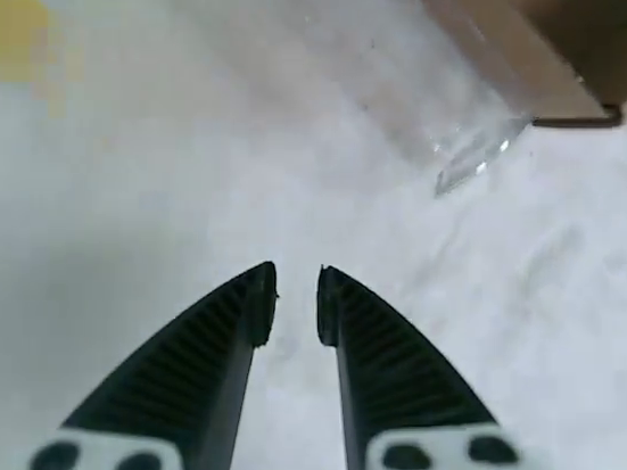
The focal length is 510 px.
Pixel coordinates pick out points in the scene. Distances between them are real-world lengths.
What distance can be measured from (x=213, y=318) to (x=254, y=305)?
1.3cm

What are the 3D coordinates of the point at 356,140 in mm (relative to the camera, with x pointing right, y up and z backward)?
(15, 33, -180)

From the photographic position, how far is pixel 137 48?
0.178 meters

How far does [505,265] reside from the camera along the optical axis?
0.597 ft

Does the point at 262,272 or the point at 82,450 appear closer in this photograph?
the point at 82,450

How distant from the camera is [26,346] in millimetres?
193

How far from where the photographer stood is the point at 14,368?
0.193 meters

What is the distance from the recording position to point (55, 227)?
189mm

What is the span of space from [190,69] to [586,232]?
15.0 centimetres

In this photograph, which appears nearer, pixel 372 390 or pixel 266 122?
pixel 372 390

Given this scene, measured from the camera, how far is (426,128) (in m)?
0.179

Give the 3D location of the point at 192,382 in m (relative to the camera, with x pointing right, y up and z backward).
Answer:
(-0.022, -0.027, -0.095)

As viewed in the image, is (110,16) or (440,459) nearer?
(440,459)

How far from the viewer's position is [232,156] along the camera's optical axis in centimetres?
18.2

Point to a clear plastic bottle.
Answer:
(394, 81)

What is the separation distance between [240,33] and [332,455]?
0.513 feet

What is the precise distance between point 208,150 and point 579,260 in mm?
136

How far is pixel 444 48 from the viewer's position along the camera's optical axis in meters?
0.175
